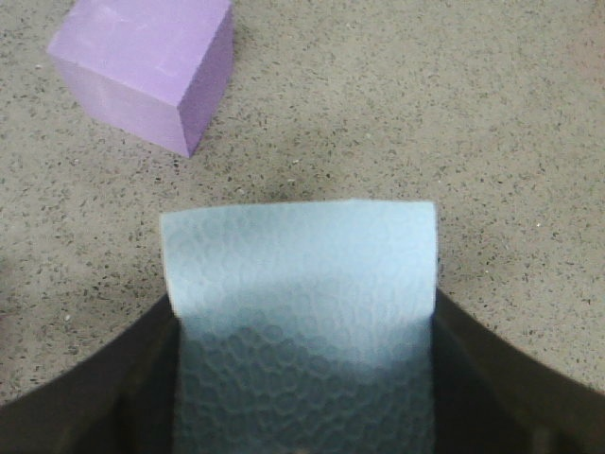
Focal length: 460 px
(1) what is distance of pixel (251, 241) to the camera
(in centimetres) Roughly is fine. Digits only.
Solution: 10
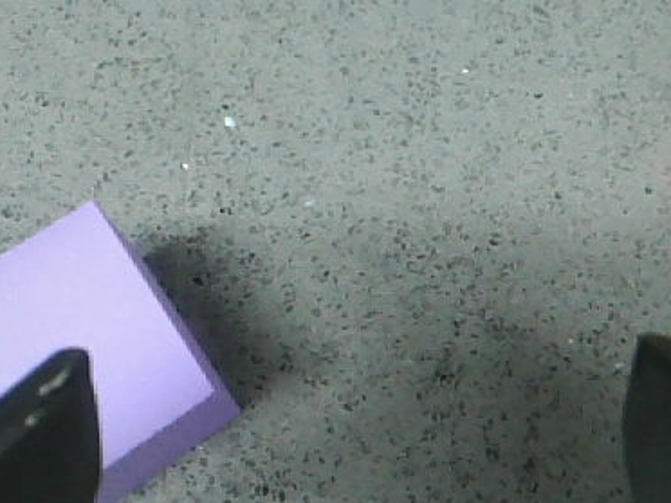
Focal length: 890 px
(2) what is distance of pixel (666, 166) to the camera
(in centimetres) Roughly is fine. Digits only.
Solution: 30
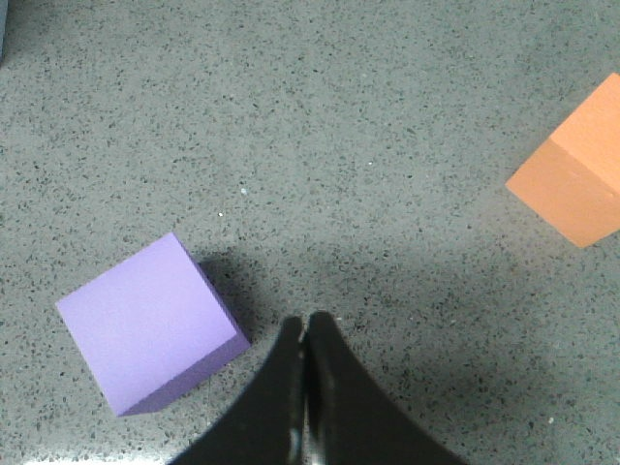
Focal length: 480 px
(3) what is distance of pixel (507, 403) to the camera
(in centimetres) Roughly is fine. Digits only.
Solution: 26
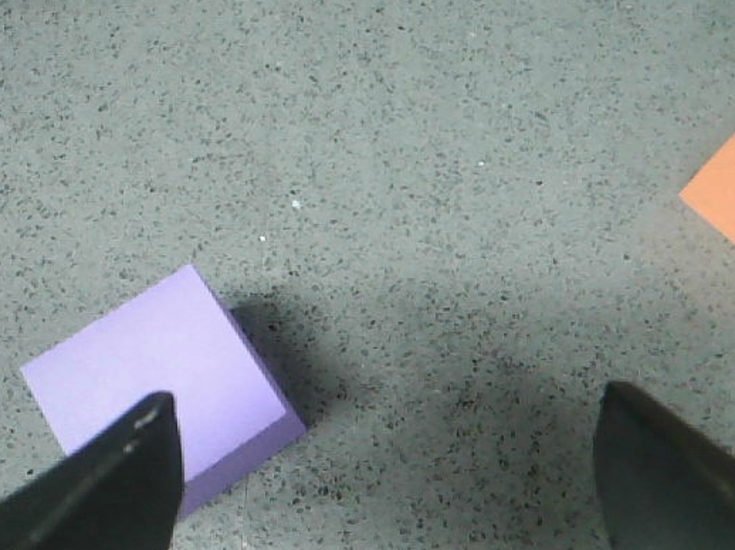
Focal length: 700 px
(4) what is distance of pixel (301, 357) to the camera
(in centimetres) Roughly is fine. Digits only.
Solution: 28
